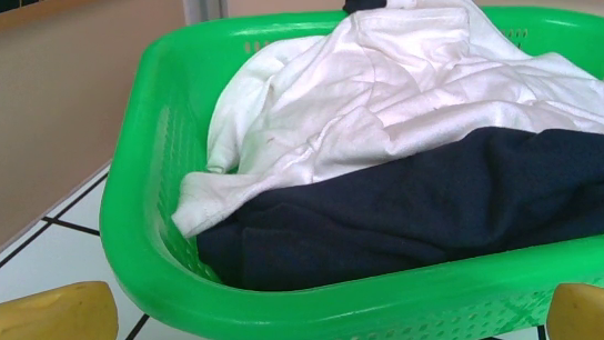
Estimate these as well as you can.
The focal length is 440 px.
Does dragging the dark navy t-shirt located at (450,209) rightward take it away from the middle of the image?
=> yes
Splitting the photo down the middle, which half would be safe to throw away if the part of the dark navy t-shirt located at (450,209) is needed, right or left?
=> left
